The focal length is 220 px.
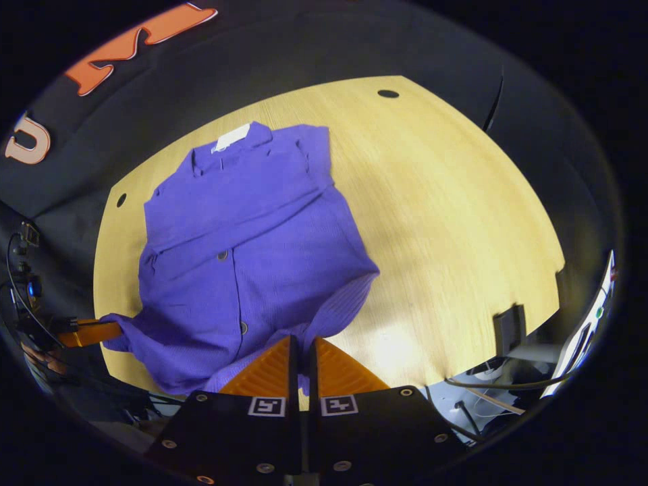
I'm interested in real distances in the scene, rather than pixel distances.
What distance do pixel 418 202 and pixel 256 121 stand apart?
38.7 centimetres

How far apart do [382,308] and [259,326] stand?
0.515 feet

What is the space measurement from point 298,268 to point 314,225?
0.230 ft

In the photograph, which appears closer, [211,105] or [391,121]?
[391,121]

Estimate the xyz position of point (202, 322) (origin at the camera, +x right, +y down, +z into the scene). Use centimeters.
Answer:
(-17.2, 13.2, 25.8)

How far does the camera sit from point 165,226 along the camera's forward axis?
328 millimetres

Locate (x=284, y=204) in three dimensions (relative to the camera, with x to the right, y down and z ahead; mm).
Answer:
(-54, -60, 295)

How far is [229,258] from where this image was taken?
28.6 cm

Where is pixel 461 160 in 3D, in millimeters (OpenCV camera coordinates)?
(250, -166, 304)

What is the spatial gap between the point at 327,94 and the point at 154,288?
2.044ft

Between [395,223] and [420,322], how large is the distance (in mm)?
152

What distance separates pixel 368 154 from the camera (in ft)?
1.097

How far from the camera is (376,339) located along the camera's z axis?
0.239m

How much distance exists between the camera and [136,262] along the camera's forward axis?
342 millimetres

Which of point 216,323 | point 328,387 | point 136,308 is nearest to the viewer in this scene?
point 328,387

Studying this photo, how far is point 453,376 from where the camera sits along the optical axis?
7.88 inches

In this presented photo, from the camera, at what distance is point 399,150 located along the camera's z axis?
329 millimetres

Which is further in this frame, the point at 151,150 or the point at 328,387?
the point at 151,150

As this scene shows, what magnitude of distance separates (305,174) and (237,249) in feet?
0.523

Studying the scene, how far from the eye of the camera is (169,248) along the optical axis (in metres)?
0.303

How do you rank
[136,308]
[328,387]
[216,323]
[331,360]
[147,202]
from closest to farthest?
[328,387] → [331,360] → [216,323] → [136,308] → [147,202]

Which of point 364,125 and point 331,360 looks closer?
point 331,360

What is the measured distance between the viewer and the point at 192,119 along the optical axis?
16.93 inches
